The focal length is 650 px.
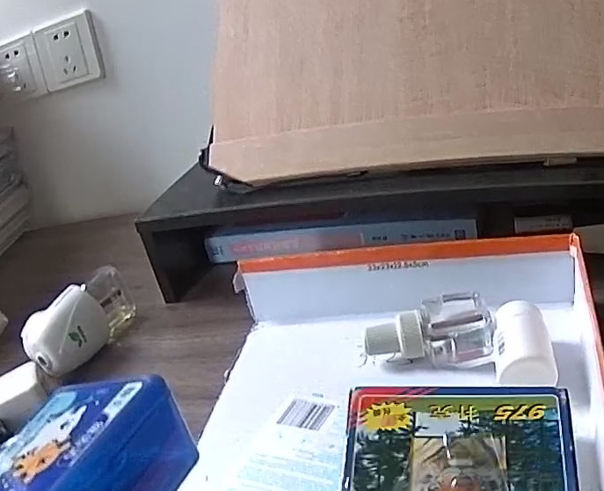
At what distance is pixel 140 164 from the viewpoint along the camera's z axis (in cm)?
75.3

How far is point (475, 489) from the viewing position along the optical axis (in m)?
0.128

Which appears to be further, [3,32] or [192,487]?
[3,32]

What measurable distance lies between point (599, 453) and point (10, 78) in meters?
0.766

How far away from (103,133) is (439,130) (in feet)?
1.498

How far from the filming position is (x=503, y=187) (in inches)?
16.01

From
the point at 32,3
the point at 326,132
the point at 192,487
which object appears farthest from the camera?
the point at 32,3

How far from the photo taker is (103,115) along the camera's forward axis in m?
0.740

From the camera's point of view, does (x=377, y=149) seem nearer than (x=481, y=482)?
No

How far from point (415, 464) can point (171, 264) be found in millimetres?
420

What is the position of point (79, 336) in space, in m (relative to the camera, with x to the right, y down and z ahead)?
(-0.170, 0.062, 0.473)

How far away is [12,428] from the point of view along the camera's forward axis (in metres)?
0.427

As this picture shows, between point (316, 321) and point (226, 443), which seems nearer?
point (226, 443)

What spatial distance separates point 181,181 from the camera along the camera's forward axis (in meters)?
0.565

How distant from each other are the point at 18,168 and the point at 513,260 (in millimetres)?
669

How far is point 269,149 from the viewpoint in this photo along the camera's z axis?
486mm

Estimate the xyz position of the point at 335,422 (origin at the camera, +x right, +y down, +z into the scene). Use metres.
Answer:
(0.015, 0.085, 0.307)

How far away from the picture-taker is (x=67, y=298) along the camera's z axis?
0.477m

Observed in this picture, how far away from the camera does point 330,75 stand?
49.3 cm

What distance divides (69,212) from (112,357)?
1.288 feet

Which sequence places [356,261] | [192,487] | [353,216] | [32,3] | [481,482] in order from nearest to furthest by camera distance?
[481,482]
[192,487]
[356,261]
[353,216]
[32,3]

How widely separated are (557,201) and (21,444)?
35.7 cm

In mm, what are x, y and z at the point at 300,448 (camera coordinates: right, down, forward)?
(-3, 94, 297)
